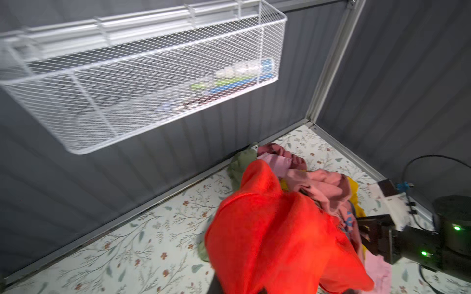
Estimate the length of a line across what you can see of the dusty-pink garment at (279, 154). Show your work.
Physical span ≈ 18.5 cm
Edges: (258, 146), (306, 164)
Apparent span = √((306 - 258)² + (164 - 146)²) = 51 px
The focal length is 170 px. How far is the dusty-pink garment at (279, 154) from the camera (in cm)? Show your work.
Depth = focal length · physical span / apparent span = 170 · 18.5 / 51 = 61.7 cm
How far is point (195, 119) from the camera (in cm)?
47.7
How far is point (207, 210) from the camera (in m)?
0.54
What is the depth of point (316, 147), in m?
0.69
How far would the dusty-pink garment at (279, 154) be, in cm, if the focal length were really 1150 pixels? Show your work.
Depth = focal length · physical span / apparent span = 1150 · 18.5 / 51 = 417.2 cm
